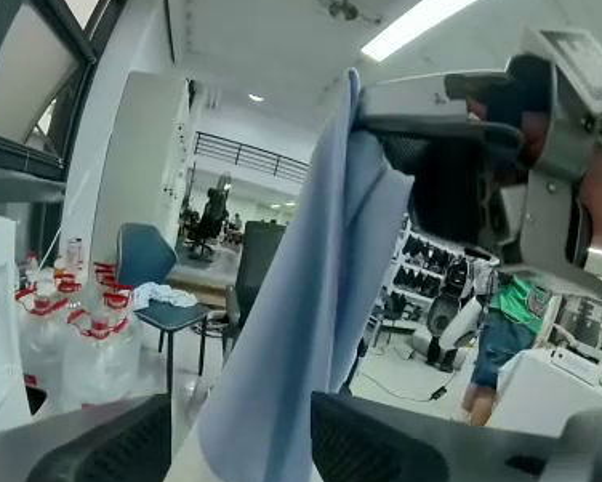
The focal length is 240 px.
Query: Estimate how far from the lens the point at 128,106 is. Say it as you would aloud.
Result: Four feet.
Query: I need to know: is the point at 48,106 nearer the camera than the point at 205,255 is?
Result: Yes.
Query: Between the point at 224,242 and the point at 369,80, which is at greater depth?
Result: The point at 224,242.
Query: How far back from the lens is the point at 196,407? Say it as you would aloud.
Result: Three feet.
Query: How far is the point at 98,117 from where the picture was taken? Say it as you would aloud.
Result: Four feet.
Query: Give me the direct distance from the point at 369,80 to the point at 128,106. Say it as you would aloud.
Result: Eight feet.
